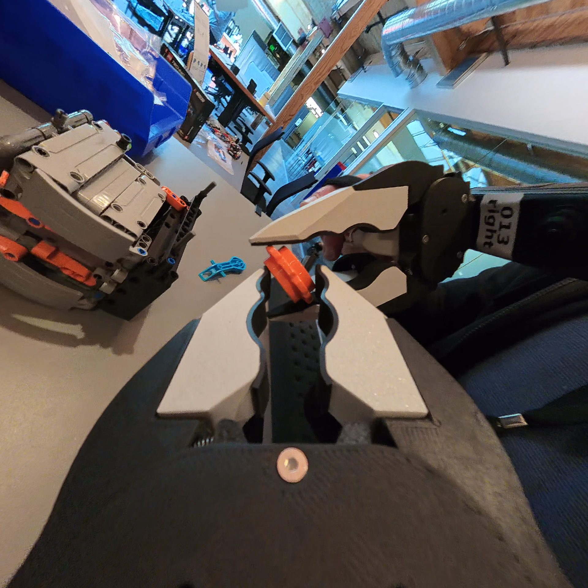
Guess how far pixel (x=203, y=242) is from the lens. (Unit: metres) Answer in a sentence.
The camera sees pixel (x=203, y=242) at a depth of 0.361 m.
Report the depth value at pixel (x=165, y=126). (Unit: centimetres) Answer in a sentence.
In this image, the depth of pixel (x=165, y=126) is roughly 38.4 cm.
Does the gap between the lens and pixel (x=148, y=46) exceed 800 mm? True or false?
false
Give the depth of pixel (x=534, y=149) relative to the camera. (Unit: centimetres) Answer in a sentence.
In camera coordinates, pixel (x=534, y=149) has a depth of 251.7 cm.
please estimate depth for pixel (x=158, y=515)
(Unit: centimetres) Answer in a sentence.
The range from the camera to pixel (x=158, y=515) is 4.3 cm.
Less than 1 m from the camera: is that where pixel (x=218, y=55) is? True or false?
false
